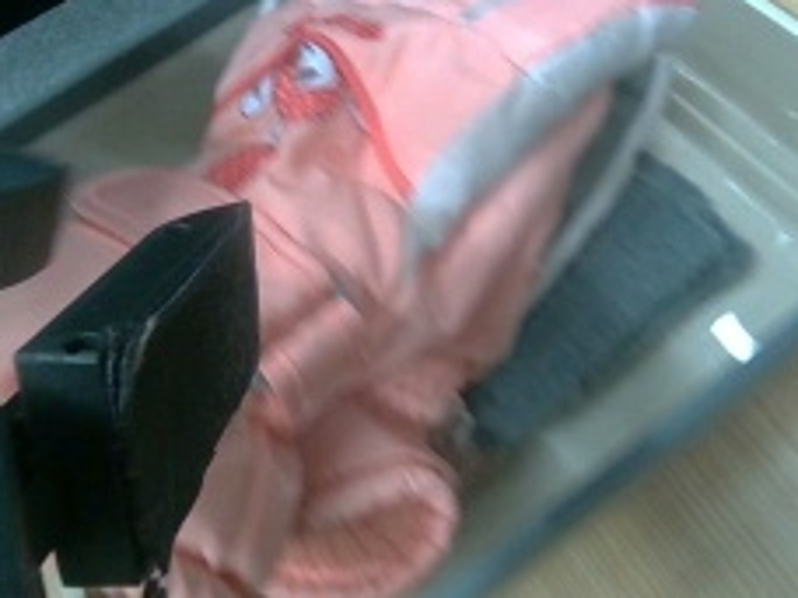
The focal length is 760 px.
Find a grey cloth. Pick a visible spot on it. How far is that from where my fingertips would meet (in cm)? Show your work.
Where the fingertips would meet: pixel (520, 274), depth ≈ 11.2 cm
Grey cloth: pixel (659, 260), depth ≈ 23.8 cm
Forward = object depth − fingertip depth = 23.8 − 11.2 = 12.6 cm
Right of the fingertips ≈ 5.4 cm
Down from the fingertips ≈ 0.5 cm
Distance = √(forward² + right² + down²) = √(12.6² + 5.4² + 0.5²) = 13.7 cm
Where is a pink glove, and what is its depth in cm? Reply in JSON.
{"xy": [414, 103], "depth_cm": 16.6}
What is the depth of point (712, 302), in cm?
24.4
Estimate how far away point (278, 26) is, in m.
0.195
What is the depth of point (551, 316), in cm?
24.2
